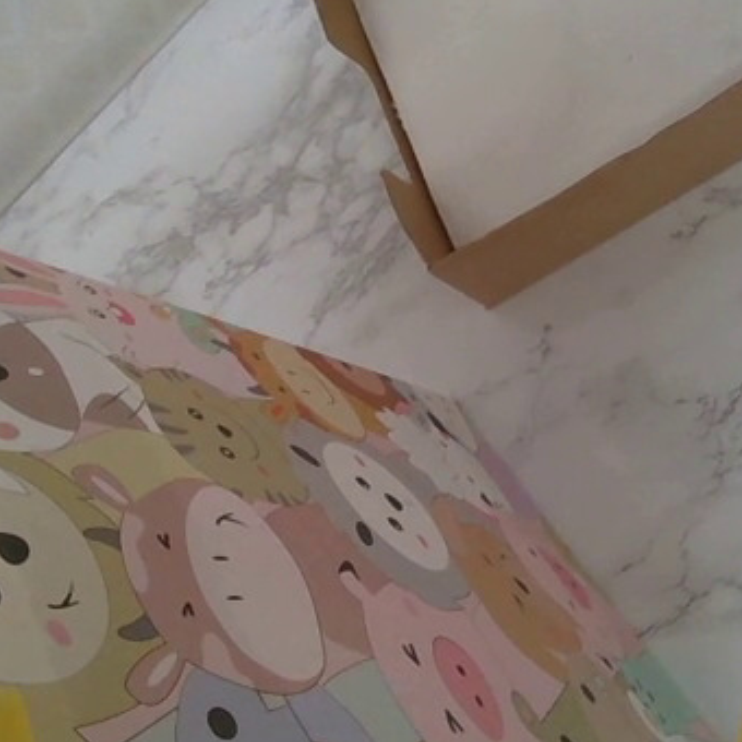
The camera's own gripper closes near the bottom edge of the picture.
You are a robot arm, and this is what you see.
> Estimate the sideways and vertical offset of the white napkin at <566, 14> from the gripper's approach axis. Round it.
8 cm right / 7 cm up.
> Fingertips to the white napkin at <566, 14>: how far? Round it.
About 37 cm.
